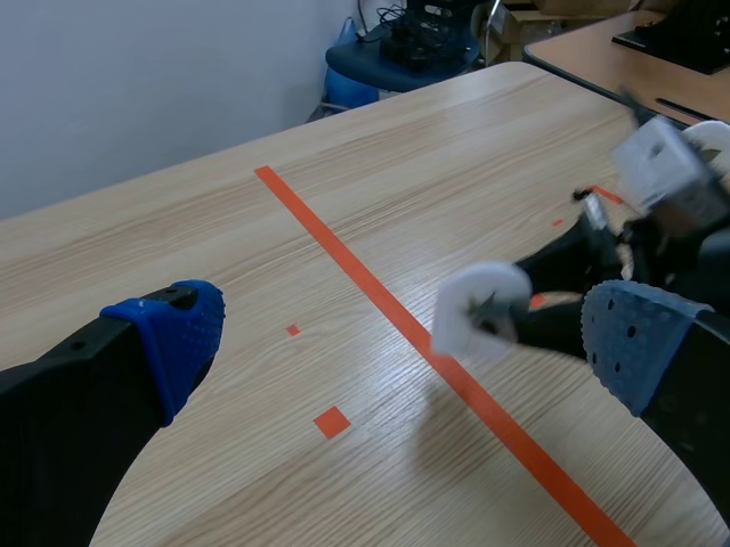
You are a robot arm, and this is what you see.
Find the distance between the surface at column 191, row 51 and the camera. Roughly is fine.
=> 115 centimeters.
Report the depth value at the table at column 286, row 491. Roughly is fine.
=> 29 centimeters.
Of the surface at column 444, row 144 and the surface at column 638, row 349, which sits deeper in the scene?
=> The surface at column 444, row 144.
